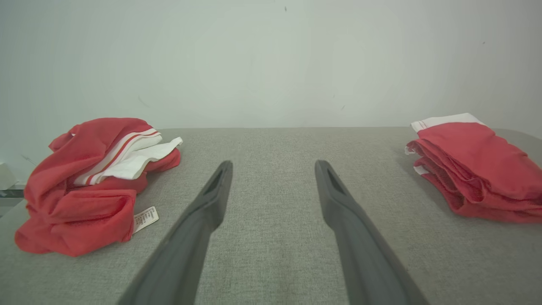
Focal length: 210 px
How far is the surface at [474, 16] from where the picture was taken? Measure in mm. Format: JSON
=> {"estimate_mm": 504}
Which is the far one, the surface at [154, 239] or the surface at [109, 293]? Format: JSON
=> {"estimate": "surface at [154, 239]"}
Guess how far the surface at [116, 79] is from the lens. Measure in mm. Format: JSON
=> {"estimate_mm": 541}
